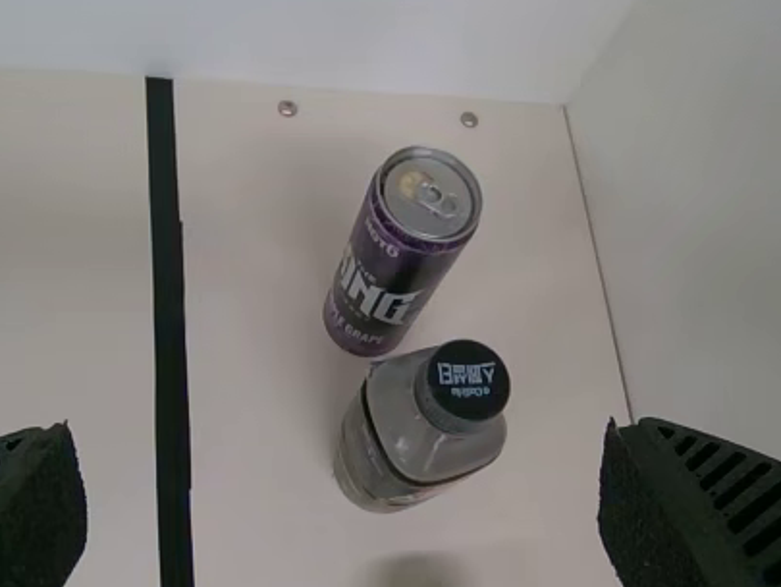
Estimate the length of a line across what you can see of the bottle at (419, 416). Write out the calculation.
Actual span ≈ 6.8 cm
Endpoints: (401, 355), (441, 490)
Span in the image = sqrt((441 - 401)^2 + (490 - 355)^2) = 141 px
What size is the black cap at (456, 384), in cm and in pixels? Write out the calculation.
Actual span ≈ 3.9 cm
Endpoints: (423, 384), (510, 384)
Span in the image = 510 - 423 = 87 px
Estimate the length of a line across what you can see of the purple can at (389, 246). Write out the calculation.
Actual span ≈ 5.3 cm
Endpoints: (355, 223), (440, 281)
Span in the image = sqrt((440 - 355)^2 + (281 - 223)^2) = 103 px
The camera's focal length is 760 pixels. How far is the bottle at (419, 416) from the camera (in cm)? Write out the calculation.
Distance from the camera = focal length * actual span / span in the image = 760 * 6.8 / 141 = 36.7 cm
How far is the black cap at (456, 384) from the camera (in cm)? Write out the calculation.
Distance from the camera = focal length * actual span / span in the image = 760 * 3.9 / 87 = 34.1 cm
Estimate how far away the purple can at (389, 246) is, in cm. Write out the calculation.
Distance from the camera = focal length * actual span / span in the image = 760 * 5.3 / 103 = 39.1 cm
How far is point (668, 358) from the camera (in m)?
0.504
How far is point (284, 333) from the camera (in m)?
0.491
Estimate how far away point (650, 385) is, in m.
0.523
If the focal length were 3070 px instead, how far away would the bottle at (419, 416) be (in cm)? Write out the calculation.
Distance from the camera = focal length * actual span / span in the image = 3070 * 6.8 / 141 = 148.1 cm
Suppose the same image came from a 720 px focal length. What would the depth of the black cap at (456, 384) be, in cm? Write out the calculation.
Distance from the camera = focal length * actual span / span in the image = 720 * 3.9 / 87 = 32.3 cm
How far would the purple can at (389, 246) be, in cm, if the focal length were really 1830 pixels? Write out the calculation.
Distance from the camera = focal length * actual span / span in the image = 1830 * 5.3 / 103 = 94.2 cm
